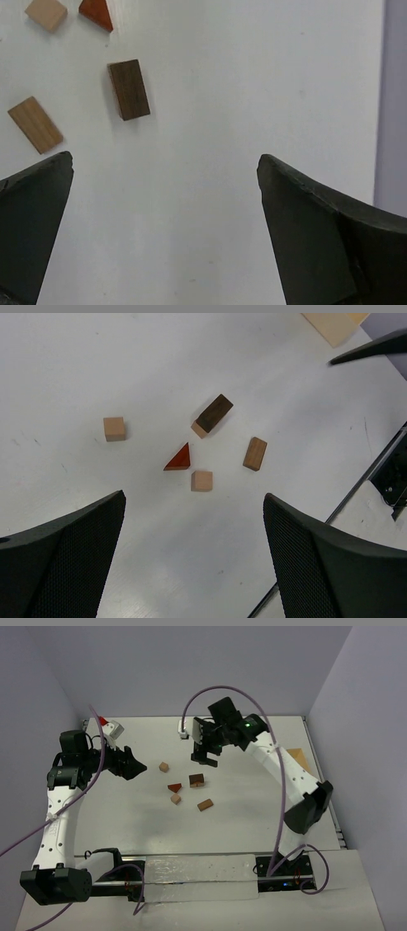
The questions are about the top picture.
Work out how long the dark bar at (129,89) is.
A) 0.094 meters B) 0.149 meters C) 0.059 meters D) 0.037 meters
C
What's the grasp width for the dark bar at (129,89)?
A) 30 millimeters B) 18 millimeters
A
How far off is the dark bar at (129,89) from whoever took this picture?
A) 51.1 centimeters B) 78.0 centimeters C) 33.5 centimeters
C
